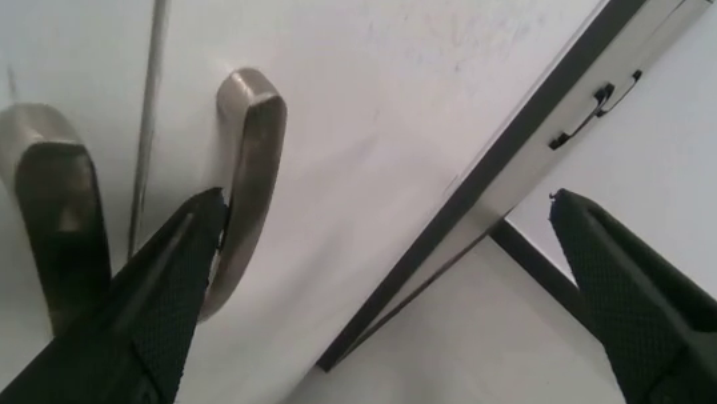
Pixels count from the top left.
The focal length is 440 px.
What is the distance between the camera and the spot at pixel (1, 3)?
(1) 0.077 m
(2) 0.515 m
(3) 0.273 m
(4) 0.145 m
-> (1)
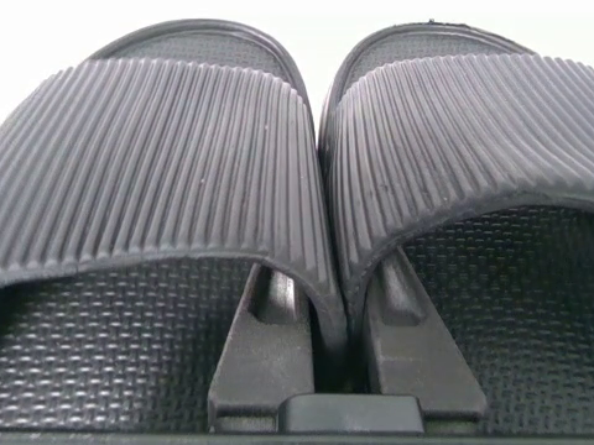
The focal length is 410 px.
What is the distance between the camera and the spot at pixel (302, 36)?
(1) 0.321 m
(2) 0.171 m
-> (1)
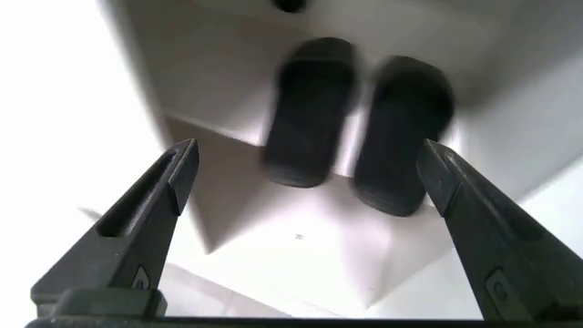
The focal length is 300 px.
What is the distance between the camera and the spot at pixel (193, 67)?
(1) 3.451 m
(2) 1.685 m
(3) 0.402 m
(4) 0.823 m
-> (3)
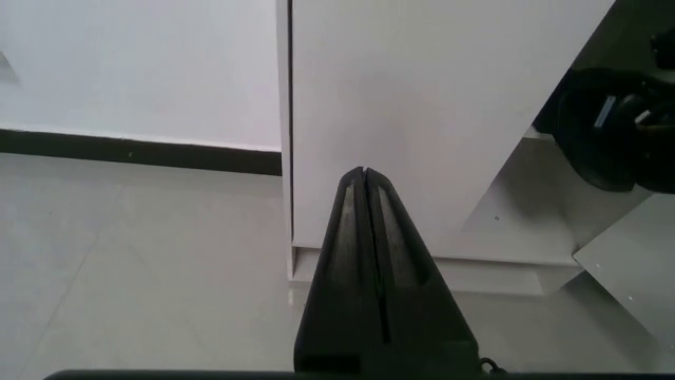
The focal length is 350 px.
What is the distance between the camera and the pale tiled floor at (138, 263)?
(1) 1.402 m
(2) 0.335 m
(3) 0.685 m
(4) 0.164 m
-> (3)
